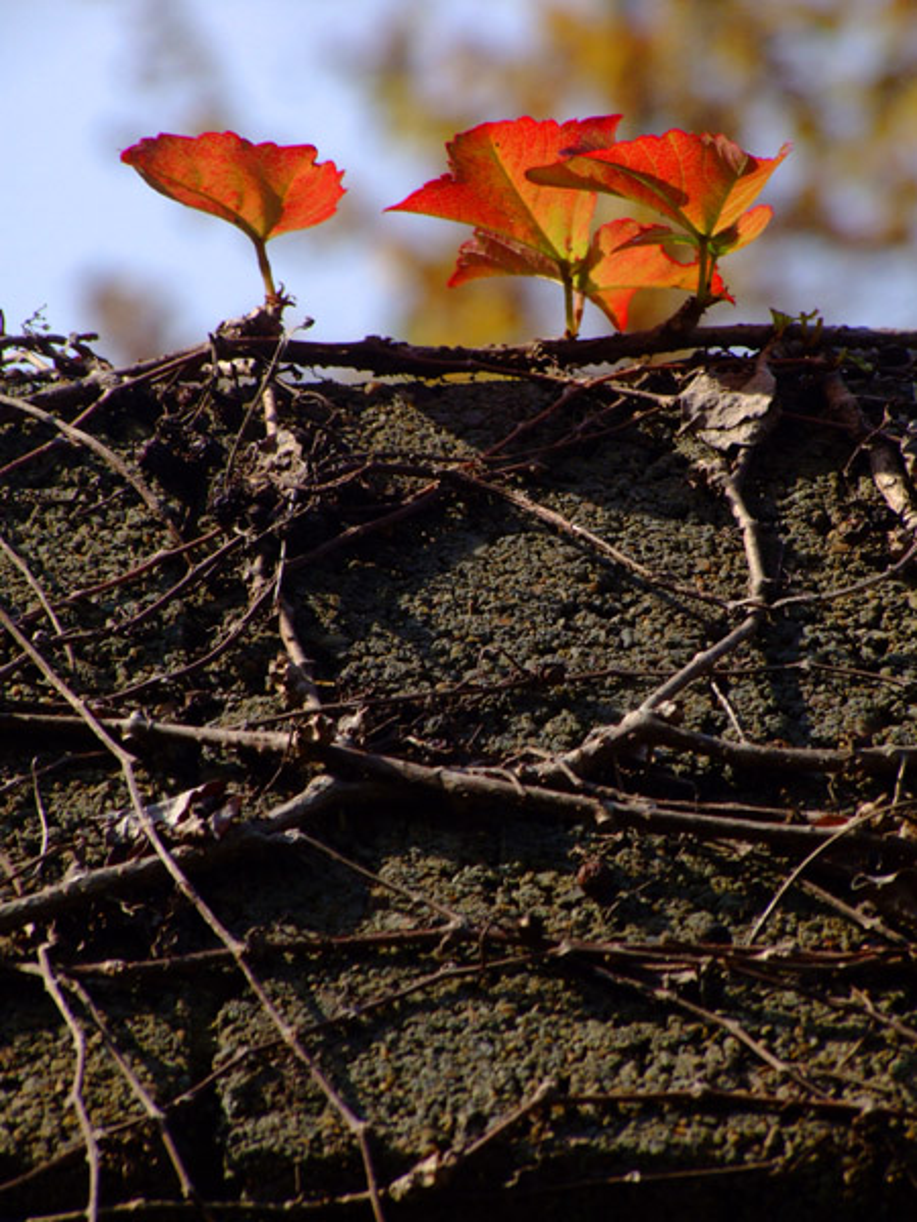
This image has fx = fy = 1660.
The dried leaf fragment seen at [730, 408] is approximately 18 millimeters in width.
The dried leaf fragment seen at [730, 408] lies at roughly 319 millimeters from the camera.
